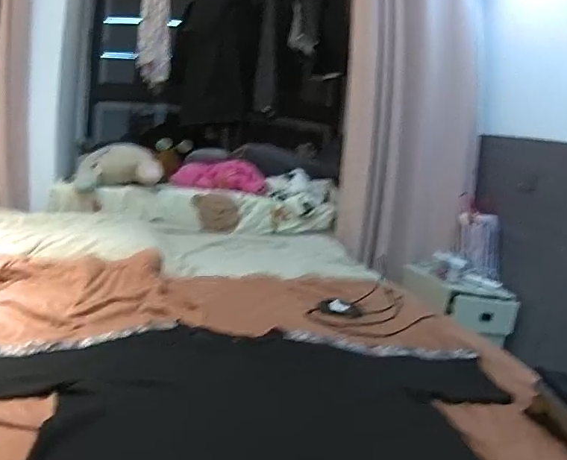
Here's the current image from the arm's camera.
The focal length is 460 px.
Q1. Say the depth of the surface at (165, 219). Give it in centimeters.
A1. 186.9

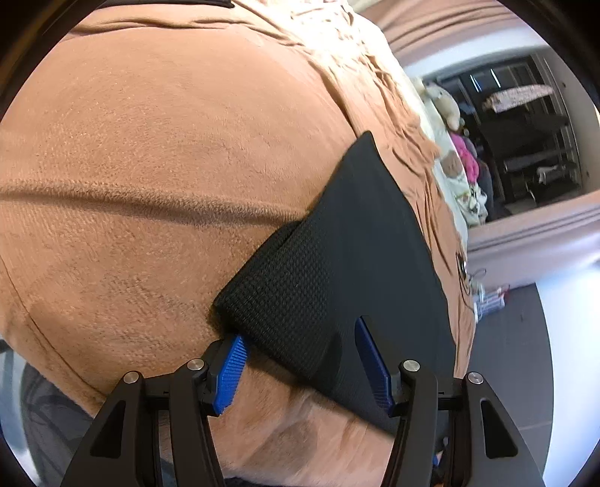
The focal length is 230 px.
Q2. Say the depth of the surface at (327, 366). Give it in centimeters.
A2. 13.9

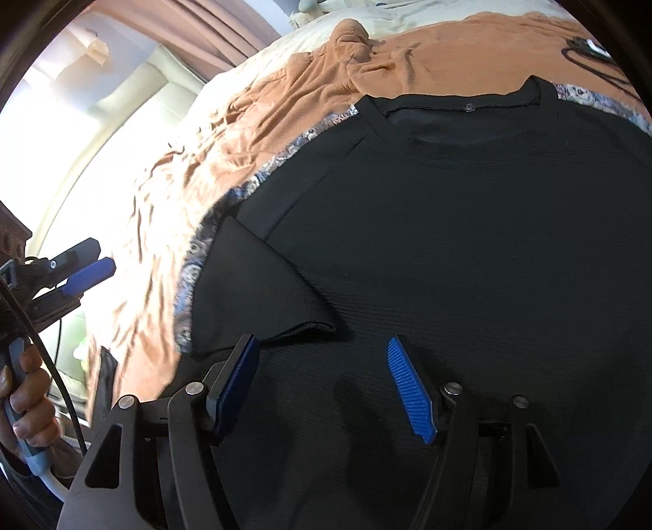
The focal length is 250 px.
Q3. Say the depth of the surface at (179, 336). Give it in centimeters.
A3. 23.8

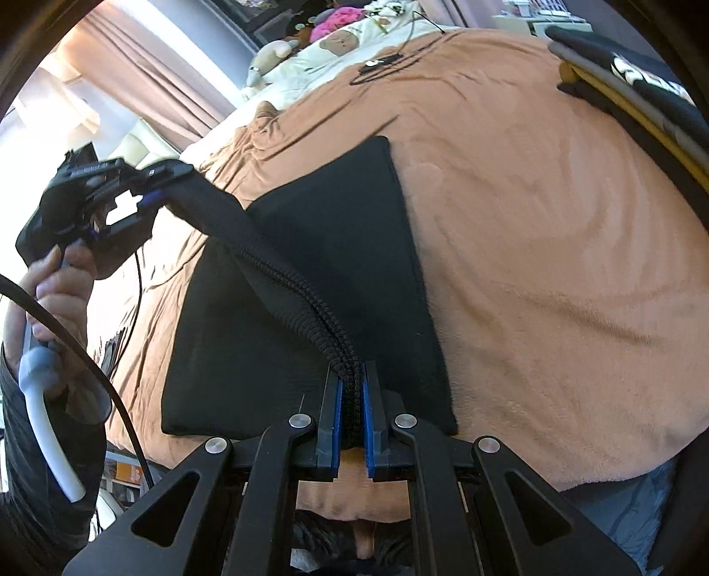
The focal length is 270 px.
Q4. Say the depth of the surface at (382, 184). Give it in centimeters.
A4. 23.2

